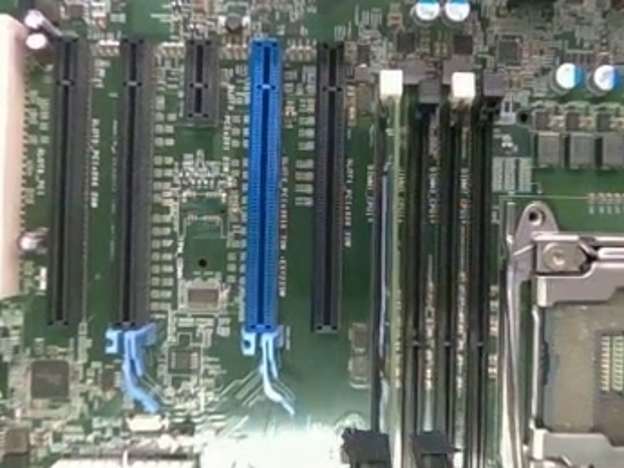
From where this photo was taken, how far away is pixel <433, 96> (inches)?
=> 8.2 in
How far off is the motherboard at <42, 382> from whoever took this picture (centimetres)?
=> 23.6 cm
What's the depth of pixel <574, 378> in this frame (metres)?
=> 0.227 m
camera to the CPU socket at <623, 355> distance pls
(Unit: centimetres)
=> 22.7 cm
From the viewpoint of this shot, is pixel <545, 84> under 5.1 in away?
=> Nope
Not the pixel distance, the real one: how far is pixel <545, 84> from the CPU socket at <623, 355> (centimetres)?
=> 9.2 cm
